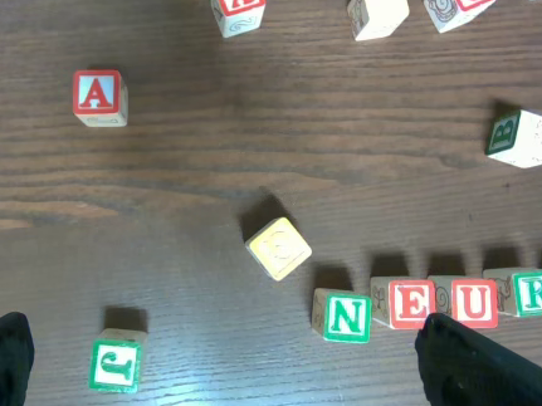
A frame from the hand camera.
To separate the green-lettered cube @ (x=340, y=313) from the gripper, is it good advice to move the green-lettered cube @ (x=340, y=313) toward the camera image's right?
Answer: yes
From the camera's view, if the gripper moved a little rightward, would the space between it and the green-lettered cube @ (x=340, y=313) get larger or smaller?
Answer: smaller
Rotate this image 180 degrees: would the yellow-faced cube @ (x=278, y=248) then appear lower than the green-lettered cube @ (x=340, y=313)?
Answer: yes
